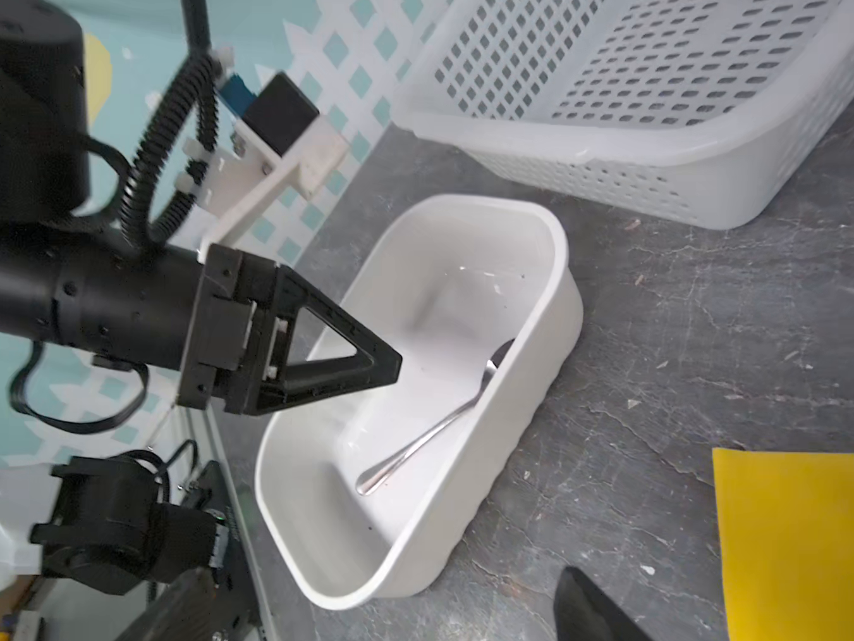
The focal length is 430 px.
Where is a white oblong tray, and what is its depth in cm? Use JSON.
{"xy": [463, 281], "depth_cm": 34.4}
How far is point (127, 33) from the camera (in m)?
0.467
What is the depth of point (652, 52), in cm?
30.6
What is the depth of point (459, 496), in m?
0.228
